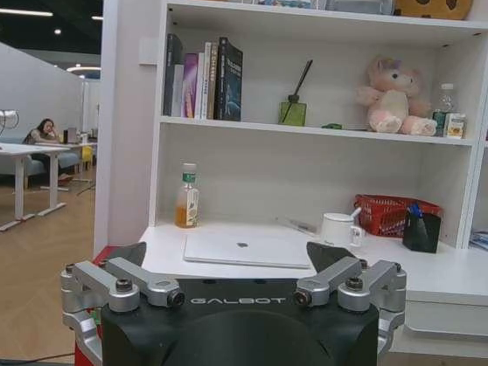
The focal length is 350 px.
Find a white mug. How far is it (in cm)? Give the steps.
Location: (339, 231)
Endpoints: (321, 227), (364, 233)
Apparent size = sqrt((364 - 321)**2 + (233 - 227)**2) = 43 px
Real size ~ 11.3 cm
Distance = focal length * real size / apparent size = 350 * 11.3 / 43 = 92.0 cm
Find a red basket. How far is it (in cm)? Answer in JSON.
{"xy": [381, 217], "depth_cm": 112.5}
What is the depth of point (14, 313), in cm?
185.3
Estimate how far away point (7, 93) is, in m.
5.065
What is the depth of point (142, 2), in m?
1.222
